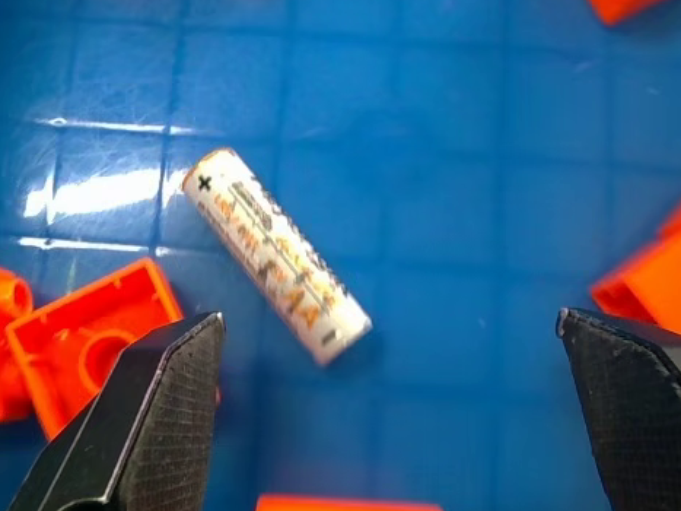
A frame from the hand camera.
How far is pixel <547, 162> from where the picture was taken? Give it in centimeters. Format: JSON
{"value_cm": 13}

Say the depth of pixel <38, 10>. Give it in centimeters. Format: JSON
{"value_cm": 13}

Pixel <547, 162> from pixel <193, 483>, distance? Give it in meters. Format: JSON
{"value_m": 0.10}

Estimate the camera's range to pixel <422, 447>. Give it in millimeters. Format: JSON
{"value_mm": 114}

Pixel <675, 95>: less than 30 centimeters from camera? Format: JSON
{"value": true}

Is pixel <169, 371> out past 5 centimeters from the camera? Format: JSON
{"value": true}

